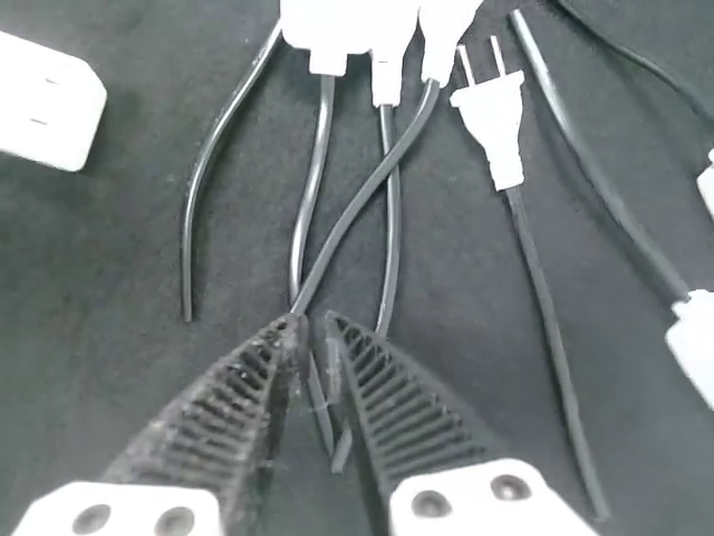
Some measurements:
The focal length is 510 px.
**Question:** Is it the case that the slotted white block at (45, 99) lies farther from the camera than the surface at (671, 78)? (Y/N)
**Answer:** N.

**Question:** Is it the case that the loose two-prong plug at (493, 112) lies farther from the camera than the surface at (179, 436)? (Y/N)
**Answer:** Y.

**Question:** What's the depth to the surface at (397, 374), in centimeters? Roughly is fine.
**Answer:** About 10 centimeters from the camera.

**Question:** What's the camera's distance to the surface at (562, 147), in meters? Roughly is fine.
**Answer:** That's 0.19 meters.

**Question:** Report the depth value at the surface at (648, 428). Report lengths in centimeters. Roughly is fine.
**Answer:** Roughly 20 centimeters from the viewpoint.

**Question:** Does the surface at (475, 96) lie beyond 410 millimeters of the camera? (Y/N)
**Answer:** N.

